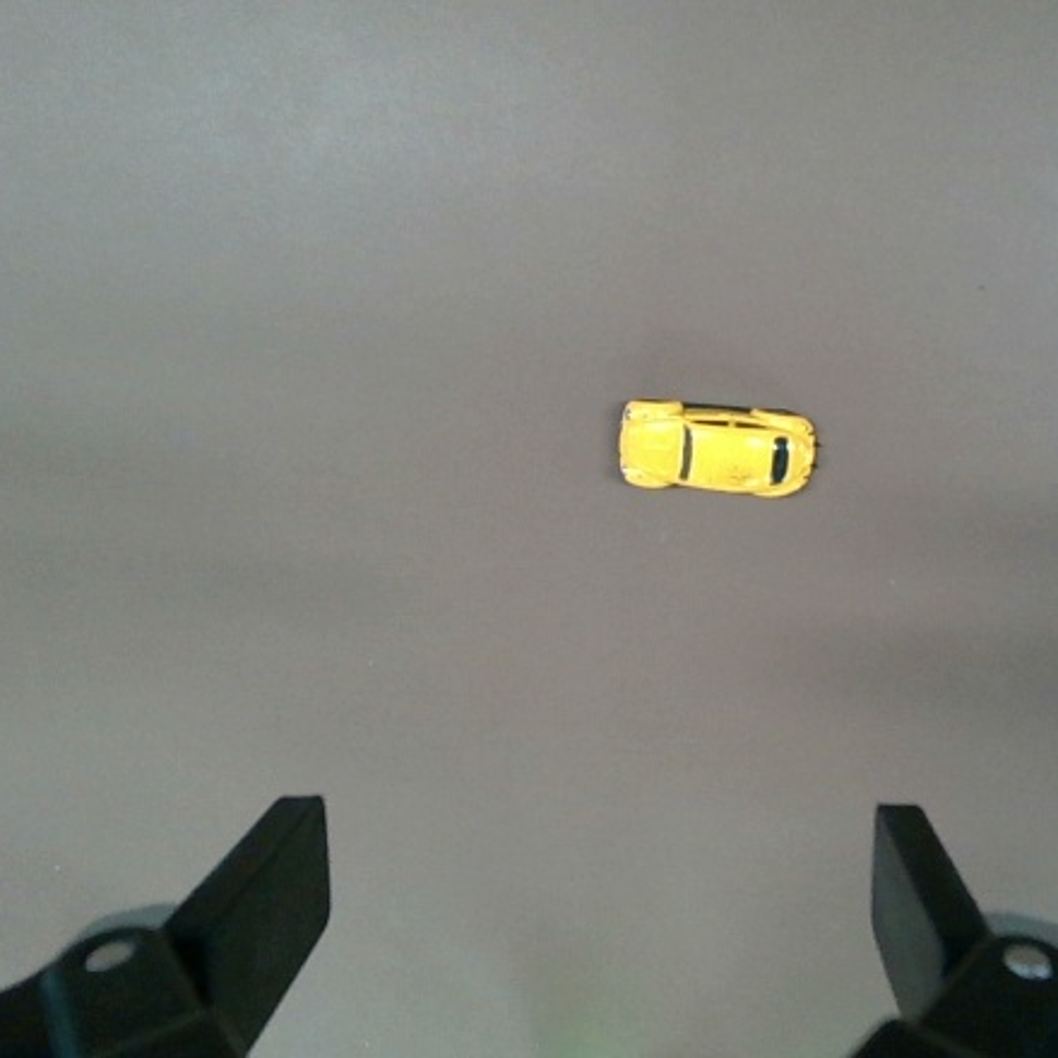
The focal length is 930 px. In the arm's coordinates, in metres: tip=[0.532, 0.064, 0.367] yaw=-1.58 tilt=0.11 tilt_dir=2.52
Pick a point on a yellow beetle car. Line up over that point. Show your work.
Yellow beetle car: at (698, 446)
Where the gripper would land: (682, 467)
Error right in the picture: about 0.008 m
Error up in the picture: about 0.012 m
Picture right, in the arm's axes = (cos(yaw), sin(yaw)) = (cos(-1.58), sin(-1.58)) = (-0.009, -1.000)
Picture up, in the arm's axes = (-sin(yaw), cos(yaw)) = (1.000, -0.009)
Move = error right * picture right + error up * picture up = 0.008 * (-0.009, -1.000) + 0.012 * (1.000, -0.009) = (0.012, -0.008) m
Goal = tip + move = (0.532, 0.064) + (0.012, -0.008) = (0.544, 0.056) m
Distance to move = sqrt(0.012^2 + (-0.008)^2) = 0.014 m
Lined up to begin with (within 0.02 m)? 0.014 < 0.02, so yes
